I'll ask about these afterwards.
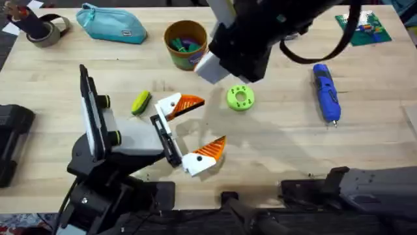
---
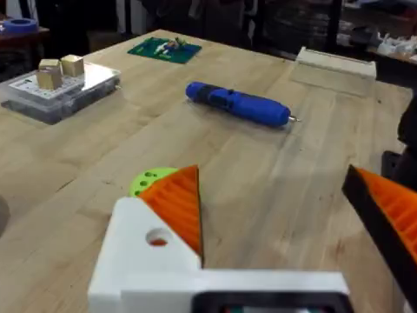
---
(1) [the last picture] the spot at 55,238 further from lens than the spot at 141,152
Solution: no
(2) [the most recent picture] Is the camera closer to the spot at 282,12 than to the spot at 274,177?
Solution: no
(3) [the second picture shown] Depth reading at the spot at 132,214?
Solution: 11.9 cm
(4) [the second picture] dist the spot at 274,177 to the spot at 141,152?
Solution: 20.4 cm
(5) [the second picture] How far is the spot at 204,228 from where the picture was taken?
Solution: 37.1 cm
